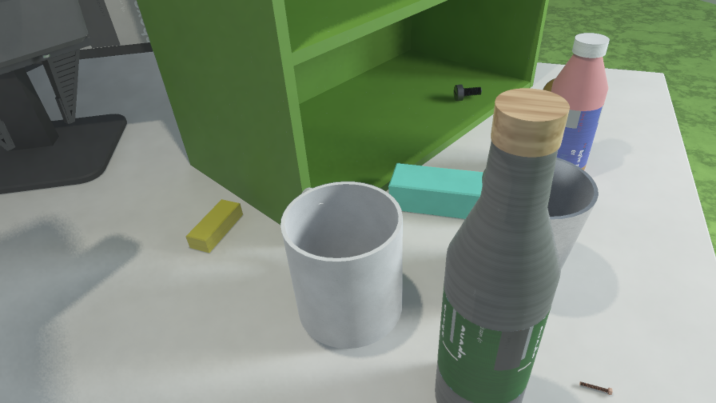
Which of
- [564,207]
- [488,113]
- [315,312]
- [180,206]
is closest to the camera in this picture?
[315,312]

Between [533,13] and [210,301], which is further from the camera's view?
[533,13]

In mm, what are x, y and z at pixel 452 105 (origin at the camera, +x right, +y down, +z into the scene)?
(133, -136, 671)

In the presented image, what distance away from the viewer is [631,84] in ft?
2.343

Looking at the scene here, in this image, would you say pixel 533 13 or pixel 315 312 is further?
pixel 533 13

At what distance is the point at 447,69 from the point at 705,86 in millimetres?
2197

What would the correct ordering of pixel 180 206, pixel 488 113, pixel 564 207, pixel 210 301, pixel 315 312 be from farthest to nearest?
pixel 488 113
pixel 180 206
pixel 210 301
pixel 564 207
pixel 315 312

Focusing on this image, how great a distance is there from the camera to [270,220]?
51.1cm

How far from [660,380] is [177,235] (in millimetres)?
447

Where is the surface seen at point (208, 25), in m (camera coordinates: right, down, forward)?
(-0.127, -0.150, 0.407)

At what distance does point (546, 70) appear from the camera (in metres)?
0.768

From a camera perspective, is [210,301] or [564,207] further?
[210,301]

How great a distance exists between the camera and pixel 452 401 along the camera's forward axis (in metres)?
0.312

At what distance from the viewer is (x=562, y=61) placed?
262.8cm

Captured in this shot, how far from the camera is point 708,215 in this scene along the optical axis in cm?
158.9

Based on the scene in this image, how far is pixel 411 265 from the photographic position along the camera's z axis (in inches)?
17.65

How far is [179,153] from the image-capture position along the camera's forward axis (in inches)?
24.78

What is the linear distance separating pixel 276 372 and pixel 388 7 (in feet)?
1.085

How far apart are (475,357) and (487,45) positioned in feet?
1.918

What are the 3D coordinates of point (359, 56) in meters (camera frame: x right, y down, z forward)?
(0.003, -0.230, 0.754)

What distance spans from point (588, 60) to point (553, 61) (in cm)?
242.0

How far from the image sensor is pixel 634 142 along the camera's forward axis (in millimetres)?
590

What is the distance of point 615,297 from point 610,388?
0.310 feet
